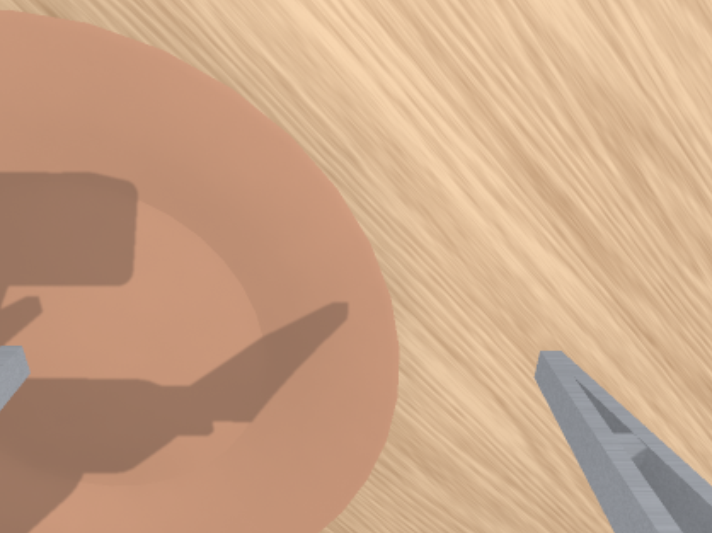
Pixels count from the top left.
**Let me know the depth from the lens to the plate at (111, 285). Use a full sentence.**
Seen from the camera, the plate at (111, 285) lies at a depth of 19.4 cm.

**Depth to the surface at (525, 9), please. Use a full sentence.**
The range from the camera to the surface at (525, 9) is 17.0 cm.

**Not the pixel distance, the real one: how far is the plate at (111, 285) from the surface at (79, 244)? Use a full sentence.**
Measured in 3D, the distance from the plate at (111, 285) to the surface at (79, 244) is 1.8 cm.

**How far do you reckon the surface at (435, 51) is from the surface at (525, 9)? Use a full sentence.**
The direct distance between the surface at (435, 51) and the surface at (525, 9) works out to 2.9 cm.

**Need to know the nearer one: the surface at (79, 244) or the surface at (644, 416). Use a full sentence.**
Comparing how far the surface at (79, 244) and the surface at (644, 416) are from the camera, the nearer is the surface at (79, 244).

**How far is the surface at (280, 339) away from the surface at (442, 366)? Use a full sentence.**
The distance of the surface at (280, 339) from the surface at (442, 366) is about 6.7 cm.

